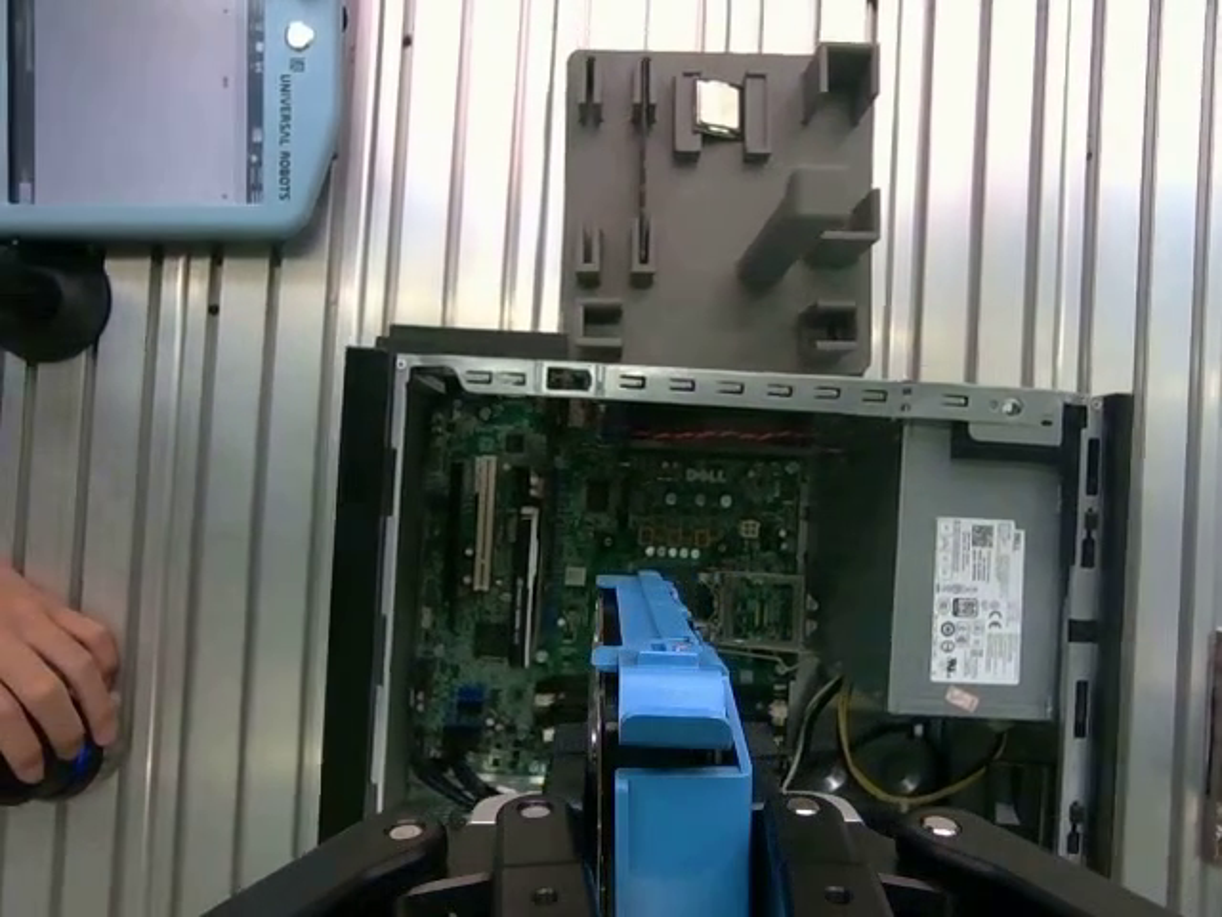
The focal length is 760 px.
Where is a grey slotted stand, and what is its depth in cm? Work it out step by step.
Position in the image: (722, 199)
Opposite edges: (566, 209), (877, 209)
Apparent size = 877 − 566 = 311 px
Actual size ≈ 20.2 cm
Depth = focal length × actual size / apparent size = 760 × 20.2 / 311 = 49.4 cm
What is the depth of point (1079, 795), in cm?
34.6
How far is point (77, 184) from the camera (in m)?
0.48
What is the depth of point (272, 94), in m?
0.48
